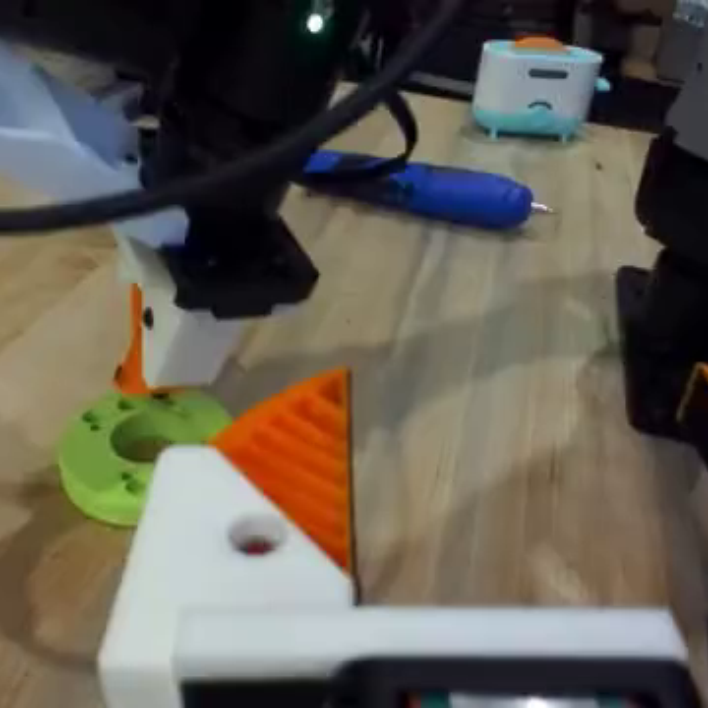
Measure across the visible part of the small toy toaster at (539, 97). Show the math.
Physical span ≈ 10.3 cm
Edges: (538, 133), (543, 39)
Apparent span = √((543 − 538)² + (133 − 39)²) = 94 px
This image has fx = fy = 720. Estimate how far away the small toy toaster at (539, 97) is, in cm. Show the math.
Distance = focal length × physical span / apparent span = 720 × 10.3 / 94 = 78.9 cm
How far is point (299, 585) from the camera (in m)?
0.12
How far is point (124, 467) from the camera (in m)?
0.35
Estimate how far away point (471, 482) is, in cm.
38.7
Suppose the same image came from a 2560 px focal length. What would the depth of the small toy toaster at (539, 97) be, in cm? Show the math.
Distance = focal length × physical span / apparent span = 2560 × 10.3 / 94 = 280.5 cm
